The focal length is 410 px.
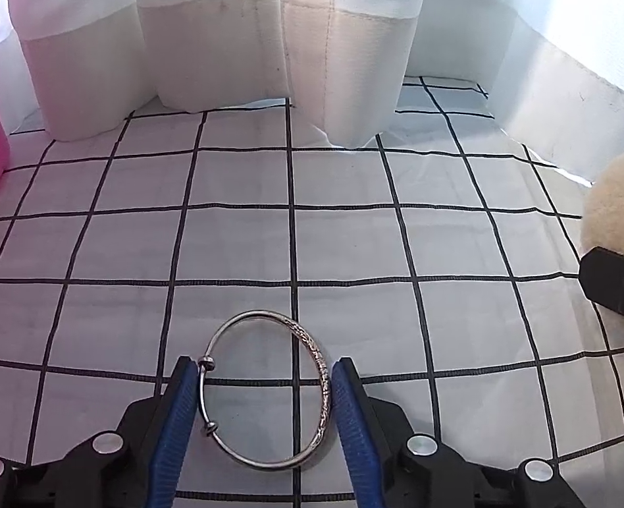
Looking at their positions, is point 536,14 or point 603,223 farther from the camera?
point 536,14

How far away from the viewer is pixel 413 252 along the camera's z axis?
0.545ft

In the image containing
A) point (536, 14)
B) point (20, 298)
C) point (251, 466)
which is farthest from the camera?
point (536, 14)

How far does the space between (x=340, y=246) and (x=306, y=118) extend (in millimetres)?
88

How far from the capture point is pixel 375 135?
0.205 metres

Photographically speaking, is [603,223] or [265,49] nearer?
[603,223]

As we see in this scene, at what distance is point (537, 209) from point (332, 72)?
0.125 m

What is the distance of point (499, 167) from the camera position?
205mm

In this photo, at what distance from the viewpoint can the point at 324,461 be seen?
4.55 inches

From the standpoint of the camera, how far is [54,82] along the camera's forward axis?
0.564 ft

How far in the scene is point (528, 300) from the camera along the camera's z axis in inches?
6.15

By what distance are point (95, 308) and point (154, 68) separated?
14.0 cm

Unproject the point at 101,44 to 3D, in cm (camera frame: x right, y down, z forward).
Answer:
(-10.6, -11.1, 17.0)

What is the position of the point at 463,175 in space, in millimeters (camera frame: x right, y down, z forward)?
(79, -41, 198)

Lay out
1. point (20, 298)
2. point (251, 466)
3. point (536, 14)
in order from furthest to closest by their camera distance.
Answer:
point (536, 14) → point (20, 298) → point (251, 466)

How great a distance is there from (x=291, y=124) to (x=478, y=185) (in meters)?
0.105

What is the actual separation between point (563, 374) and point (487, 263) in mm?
59

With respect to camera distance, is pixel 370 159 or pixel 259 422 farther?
pixel 370 159

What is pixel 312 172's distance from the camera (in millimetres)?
192

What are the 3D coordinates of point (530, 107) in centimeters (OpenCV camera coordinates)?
(12.9, -8.4, 19.9)

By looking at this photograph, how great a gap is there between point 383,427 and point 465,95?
0.241m

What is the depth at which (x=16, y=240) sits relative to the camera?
0.157 m

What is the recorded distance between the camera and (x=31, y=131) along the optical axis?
209 mm
